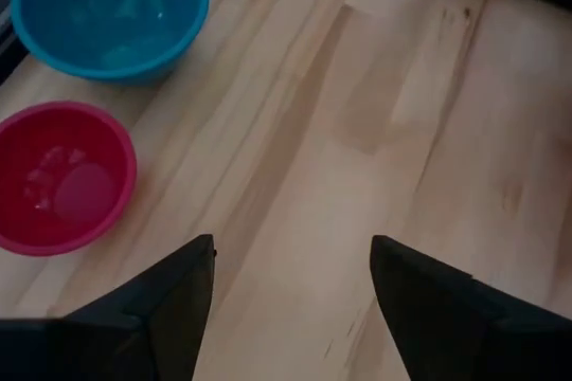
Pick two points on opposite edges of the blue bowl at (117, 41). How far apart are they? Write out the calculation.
Real size ≈ 12.8 cm
Opposite edges: (22, 42), (191, 42)
Size in the image = 191 - 22 = 169 px
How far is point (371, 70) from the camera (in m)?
0.35
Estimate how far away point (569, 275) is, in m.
0.30
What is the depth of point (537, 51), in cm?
36.9
